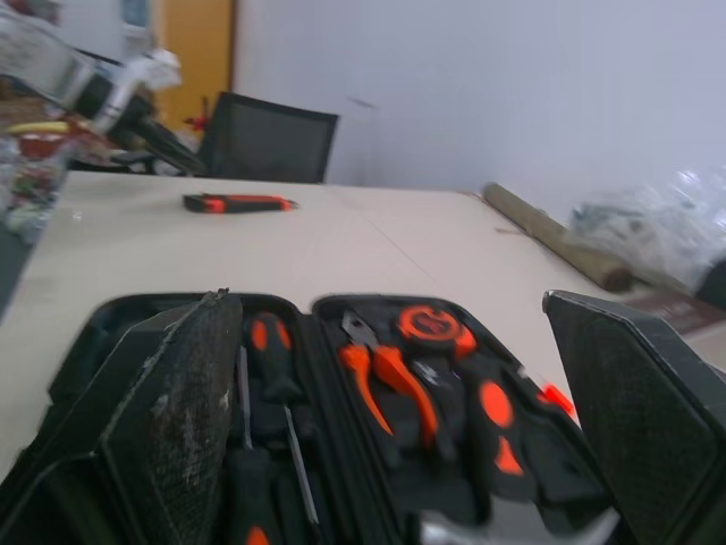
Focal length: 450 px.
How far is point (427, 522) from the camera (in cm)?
20.3
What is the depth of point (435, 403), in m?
0.277
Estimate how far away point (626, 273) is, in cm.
55.9
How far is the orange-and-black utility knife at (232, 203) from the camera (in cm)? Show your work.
True size ~ 15.2 cm
Edge pixels: (184, 203), (296, 203)
Apparent size = 296 - 184 = 112 px
Depth = focal length * true size / apparent size = 450 * 15.2 / 112 = 61.1 cm
